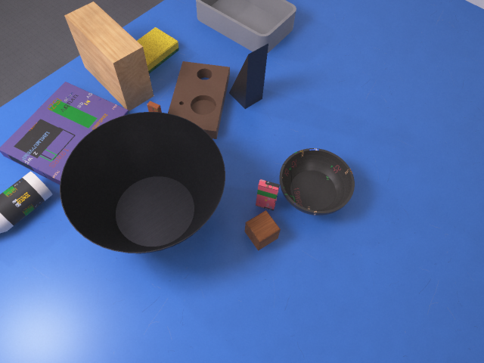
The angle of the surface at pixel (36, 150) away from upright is 90 degrees.
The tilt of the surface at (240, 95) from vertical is 0 degrees.
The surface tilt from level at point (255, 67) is 90 degrees.
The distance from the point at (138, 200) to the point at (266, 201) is 20.7 centimetres.
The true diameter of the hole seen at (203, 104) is 4.6 centimetres.
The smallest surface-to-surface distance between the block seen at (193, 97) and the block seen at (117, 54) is 4.2 centimetres.
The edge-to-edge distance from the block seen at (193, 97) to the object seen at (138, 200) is 7.1 centimetres.
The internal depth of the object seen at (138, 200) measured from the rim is 10.7 centimetres.
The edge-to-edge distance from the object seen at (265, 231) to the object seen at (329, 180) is 3.8 centimetres.
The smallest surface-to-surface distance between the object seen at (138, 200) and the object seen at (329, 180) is 10.5 centimetres.
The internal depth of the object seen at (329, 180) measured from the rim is 3.4 centimetres.
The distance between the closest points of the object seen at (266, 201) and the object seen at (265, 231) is 2.0 centimetres.
